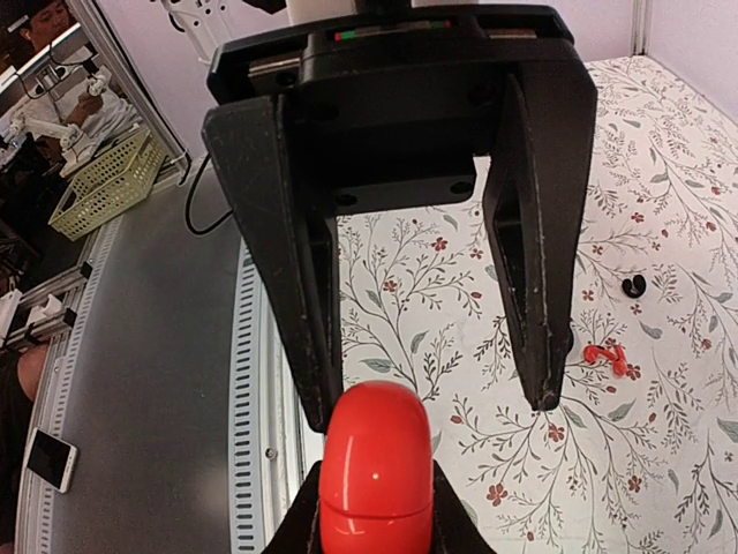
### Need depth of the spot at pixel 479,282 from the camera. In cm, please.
around 40.9 centimetres

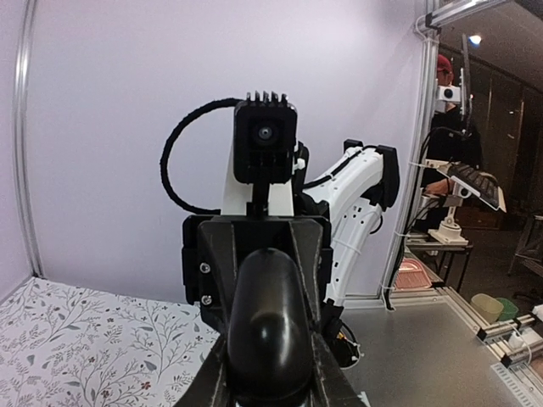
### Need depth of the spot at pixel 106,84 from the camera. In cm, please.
around 56.6 centimetres

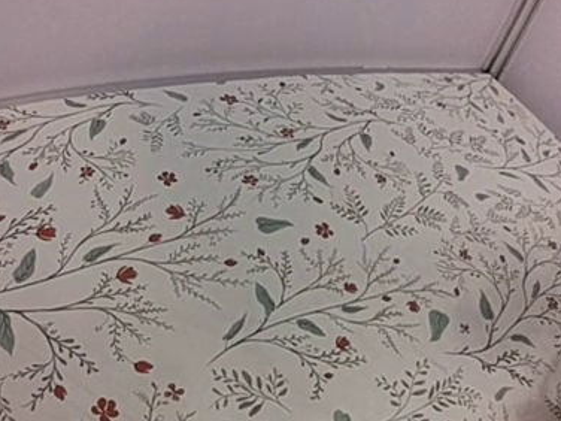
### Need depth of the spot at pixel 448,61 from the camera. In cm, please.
around 77.7 centimetres

